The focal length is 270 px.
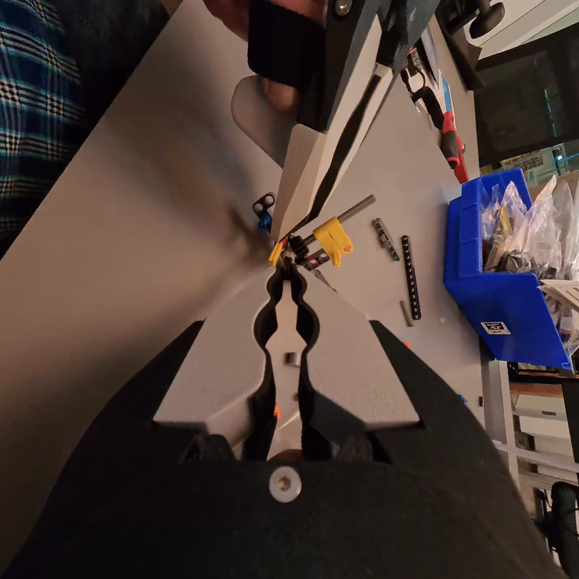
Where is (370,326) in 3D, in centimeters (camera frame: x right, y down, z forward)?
(2.7, 1.3, 9.2)

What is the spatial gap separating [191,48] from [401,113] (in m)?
0.344

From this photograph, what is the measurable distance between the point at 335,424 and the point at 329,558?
1.14 inches

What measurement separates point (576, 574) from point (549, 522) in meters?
0.375

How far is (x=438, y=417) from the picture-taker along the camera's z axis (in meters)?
0.065

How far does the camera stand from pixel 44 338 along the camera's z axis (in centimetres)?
10.5

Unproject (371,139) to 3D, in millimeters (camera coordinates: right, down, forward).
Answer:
(97, -178, 331)

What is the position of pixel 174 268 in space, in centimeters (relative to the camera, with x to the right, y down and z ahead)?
(-6.1, -1.1, 14.5)

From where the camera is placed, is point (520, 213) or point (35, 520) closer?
point (35, 520)

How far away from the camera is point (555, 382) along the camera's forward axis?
1393 mm

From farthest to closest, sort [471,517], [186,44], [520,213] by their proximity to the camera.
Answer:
[520,213], [186,44], [471,517]

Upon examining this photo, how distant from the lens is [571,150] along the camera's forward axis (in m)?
4.328

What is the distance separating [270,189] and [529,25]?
5612mm

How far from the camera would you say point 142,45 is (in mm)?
178

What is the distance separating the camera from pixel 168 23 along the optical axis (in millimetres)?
169

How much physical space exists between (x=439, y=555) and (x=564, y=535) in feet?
8.675

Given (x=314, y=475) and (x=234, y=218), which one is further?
(x=234, y=218)

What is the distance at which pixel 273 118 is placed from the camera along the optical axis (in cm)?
13.5

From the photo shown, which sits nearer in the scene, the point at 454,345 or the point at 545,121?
the point at 454,345

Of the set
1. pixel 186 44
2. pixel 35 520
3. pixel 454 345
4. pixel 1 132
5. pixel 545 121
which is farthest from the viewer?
pixel 545 121

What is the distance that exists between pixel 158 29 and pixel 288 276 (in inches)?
7.69

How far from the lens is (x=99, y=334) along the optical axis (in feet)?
0.385

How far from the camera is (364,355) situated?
0.081 m
